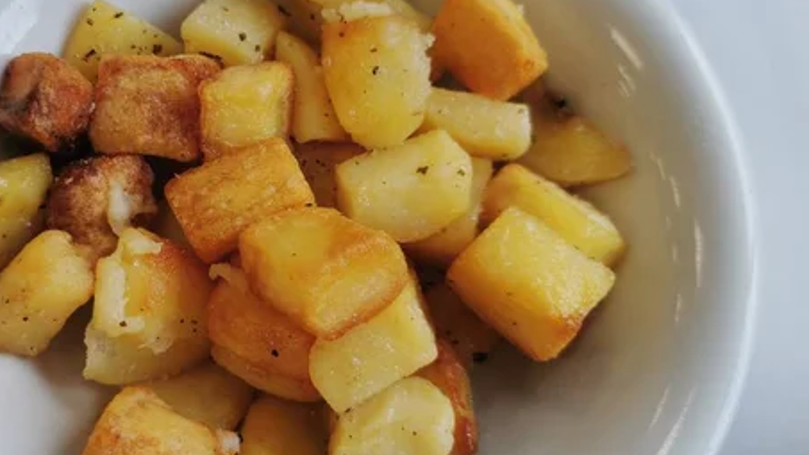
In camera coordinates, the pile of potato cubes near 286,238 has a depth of 0.31 metres.
